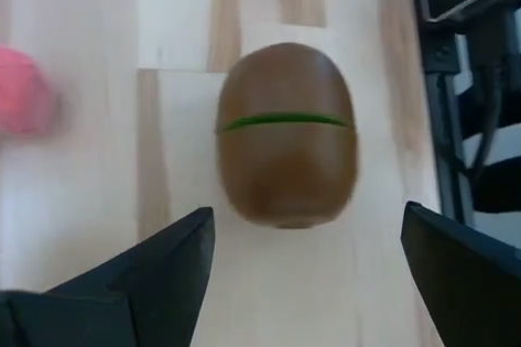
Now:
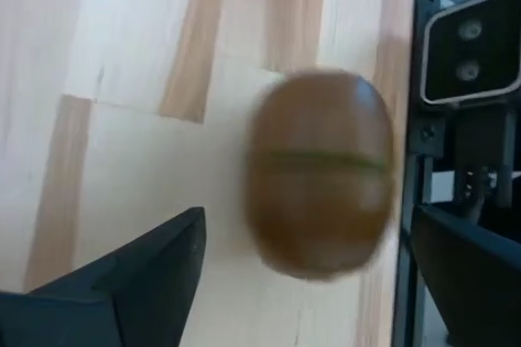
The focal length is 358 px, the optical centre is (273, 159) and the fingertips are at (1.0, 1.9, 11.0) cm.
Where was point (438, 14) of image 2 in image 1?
out of view
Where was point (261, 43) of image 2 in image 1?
[276, 5]
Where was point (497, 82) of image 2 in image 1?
out of view
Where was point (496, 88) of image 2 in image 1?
out of view
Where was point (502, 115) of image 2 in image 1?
[501, 10]
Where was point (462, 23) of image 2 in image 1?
out of view
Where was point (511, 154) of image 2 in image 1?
[515, 42]
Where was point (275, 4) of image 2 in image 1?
out of view
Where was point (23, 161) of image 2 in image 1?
[121, 131]
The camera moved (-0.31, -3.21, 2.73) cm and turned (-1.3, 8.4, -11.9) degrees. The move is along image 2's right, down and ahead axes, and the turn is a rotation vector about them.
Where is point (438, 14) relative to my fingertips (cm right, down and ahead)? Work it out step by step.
Match in image 1: out of view, so can't triangulate
Depth ~ 16.1 cm
Right of the camera = (x - centre x) * depth / focal length = (438 - 273) * 16.1 / 358 = 7.4 cm
Down from the camera = (y - centre y) * depth / focal length = (14 - 159) * 16.1 / 358 = -6.5 cm
From the fingertips = (right, down, depth) - fingertips = (7.4, -6.5, 16.1) - (1.0, 1.9, 11.0) = (6.4, -8.4, 5.1) cm
Would closing now pinch that exact spot? no
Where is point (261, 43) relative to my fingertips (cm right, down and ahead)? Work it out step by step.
Match in image 1: (276, 5)
Lens distortion: small
With the camera's turn undone = (276, 5) rotated by (1.3, -8.4, 11.9) degrees = (257, -7)
Disparity in y = -7 - 43 = -50 px
Pixels from centre = -7 - 159 = -166 px
Depth = (focal length * move down - pixels from centre * move ahead) / disparity = (358 * (-3.21) - (-166) * 2.73) / (-50) = (-1149.18 - (-453.18)) / (-50) = -696 / (-50) = 13.9 cm
Right of the camera = (x - centre x) * depth / focal length = (261 - 273) * 13.9 / 358 = -0.5 cm
Down from the camera = (y - centre y) * depth / focal length = (43 - 159) * 13.9 / 358 = -4.5 cm
From the fingertips = (right, down, depth) - fingertips = (-0.5, -4.5, 13.9) - (1.0, 1.9, 11.0) = (-1.5, -6.4, 2.9) cm
Would closing now pinch that exact spot? no
